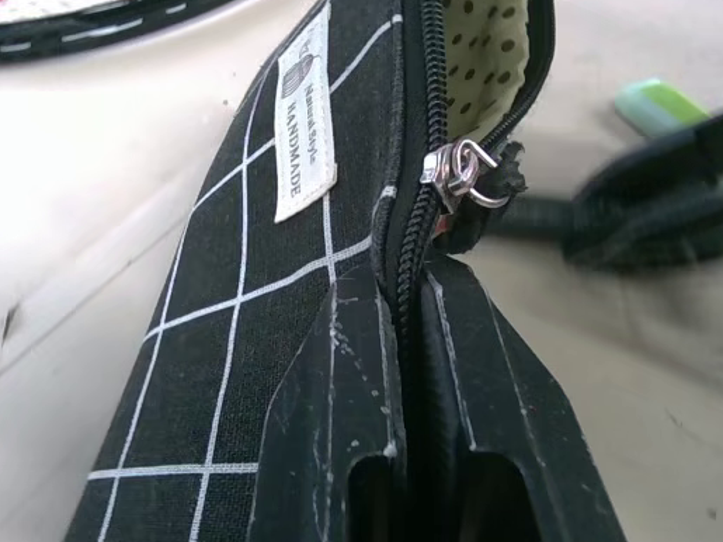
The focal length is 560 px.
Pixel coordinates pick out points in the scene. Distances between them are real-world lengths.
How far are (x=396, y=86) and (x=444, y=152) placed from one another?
2.4cm

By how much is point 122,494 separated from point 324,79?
107 mm

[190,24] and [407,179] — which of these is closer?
[407,179]

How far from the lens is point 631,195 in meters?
0.196

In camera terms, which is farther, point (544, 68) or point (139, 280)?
point (139, 280)

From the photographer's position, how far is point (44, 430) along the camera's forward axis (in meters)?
0.161

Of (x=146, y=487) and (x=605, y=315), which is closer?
(x=146, y=487)

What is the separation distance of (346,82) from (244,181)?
0.042 m

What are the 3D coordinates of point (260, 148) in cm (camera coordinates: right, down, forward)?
(-2.8, -3.4, 14.9)

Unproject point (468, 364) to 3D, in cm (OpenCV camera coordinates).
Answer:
(1.2, 1.1, 6.5)

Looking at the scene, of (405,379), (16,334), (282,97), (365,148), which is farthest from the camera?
(16,334)

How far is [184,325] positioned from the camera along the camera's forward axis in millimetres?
141

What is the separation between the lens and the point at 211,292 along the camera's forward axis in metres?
0.139

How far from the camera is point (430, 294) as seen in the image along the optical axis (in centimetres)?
7.6

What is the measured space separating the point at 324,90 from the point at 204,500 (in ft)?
0.307

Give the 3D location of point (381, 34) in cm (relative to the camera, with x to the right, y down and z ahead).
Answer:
(0.4, -5.1, 11.8)

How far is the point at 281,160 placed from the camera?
0.450 ft

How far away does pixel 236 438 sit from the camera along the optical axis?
0.107 metres

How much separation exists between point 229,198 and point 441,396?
4.17 inches

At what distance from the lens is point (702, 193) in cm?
18.6

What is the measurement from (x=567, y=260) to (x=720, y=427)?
0.067 meters

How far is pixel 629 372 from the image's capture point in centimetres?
16.8

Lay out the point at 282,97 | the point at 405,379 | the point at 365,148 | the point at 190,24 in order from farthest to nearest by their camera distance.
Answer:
the point at 190,24
the point at 282,97
the point at 365,148
the point at 405,379
